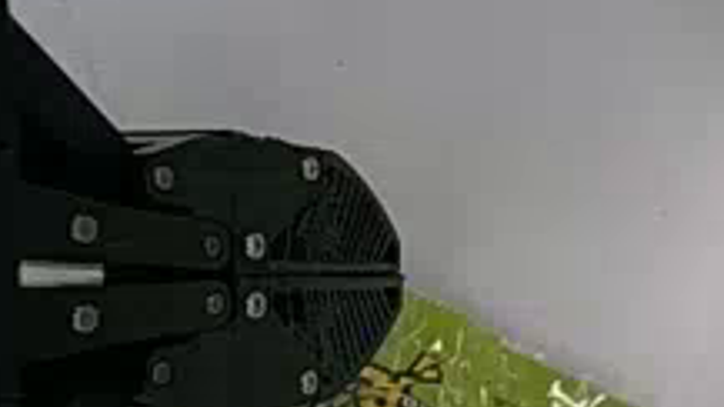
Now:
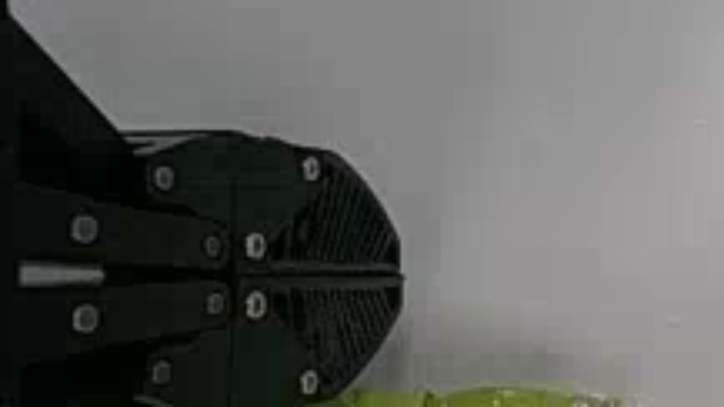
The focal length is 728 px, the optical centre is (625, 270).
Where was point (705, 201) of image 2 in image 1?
out of view
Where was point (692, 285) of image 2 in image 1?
out of view
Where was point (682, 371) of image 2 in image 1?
out of view
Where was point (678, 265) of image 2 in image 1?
out of view
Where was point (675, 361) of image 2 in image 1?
out of view
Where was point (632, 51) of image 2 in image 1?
out of view
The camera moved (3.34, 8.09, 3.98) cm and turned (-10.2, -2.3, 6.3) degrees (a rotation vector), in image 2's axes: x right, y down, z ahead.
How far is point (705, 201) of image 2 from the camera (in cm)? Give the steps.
Match in image 1: out of view, so can't triangulate
Depth by eye ≈ 27.5 cm
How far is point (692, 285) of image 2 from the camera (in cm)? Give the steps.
Match in image 1: out of view, so can't triangulate
Depth by eye ≈ 27.2 cm
